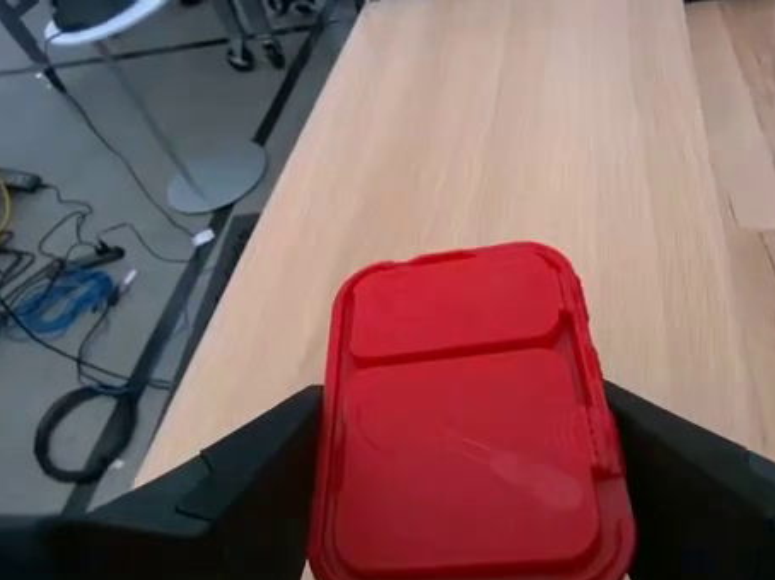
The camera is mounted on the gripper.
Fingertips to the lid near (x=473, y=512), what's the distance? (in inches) 1.3 in
